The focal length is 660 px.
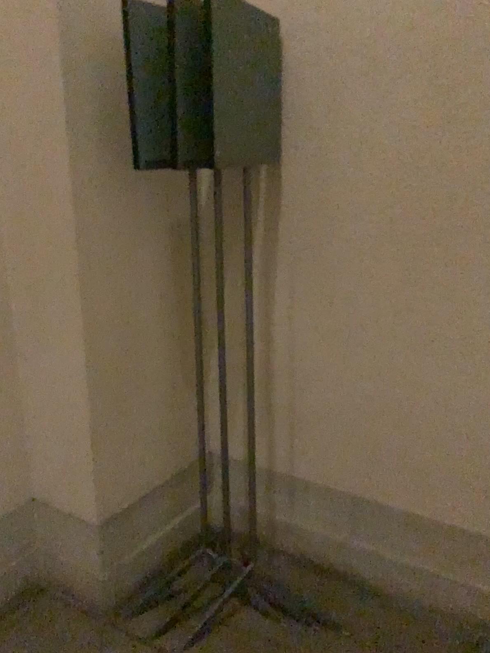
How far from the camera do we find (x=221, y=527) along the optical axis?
2.50 m

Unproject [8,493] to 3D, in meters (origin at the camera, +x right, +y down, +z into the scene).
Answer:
(-0.76, 0.54, 2.10)

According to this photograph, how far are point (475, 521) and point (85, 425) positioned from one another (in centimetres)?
120

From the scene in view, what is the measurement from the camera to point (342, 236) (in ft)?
6.54

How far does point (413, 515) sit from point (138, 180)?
1354mm

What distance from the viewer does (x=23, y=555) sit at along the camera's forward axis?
84.1 inches

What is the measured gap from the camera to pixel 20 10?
5.57 feet

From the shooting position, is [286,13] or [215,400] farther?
[215,400]

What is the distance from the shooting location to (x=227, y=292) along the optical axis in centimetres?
222

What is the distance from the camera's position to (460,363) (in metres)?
1.89

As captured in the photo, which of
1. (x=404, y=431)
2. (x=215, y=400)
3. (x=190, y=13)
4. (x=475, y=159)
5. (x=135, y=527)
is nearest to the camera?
(x=190, y=13)

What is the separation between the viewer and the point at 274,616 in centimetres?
209

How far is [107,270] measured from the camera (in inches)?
74.3

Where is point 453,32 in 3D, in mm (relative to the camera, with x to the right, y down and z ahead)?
(536, -756, 1681)

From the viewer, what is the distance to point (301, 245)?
2.07 m

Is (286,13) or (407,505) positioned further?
(407,505)

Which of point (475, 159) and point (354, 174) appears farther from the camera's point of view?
point (354, 174)

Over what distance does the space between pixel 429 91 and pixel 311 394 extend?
100 centimetres

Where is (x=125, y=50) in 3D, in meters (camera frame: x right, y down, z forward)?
(-0.31, -0.71, 1.66)

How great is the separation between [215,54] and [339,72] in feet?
1.44

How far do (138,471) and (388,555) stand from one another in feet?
2.85

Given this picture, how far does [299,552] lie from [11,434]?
3.57ft

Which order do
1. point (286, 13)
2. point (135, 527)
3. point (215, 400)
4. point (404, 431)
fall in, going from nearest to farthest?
1. point (286, 13)
2. point (404, 431)
3. point (135, 527)
4. point (215, 400)
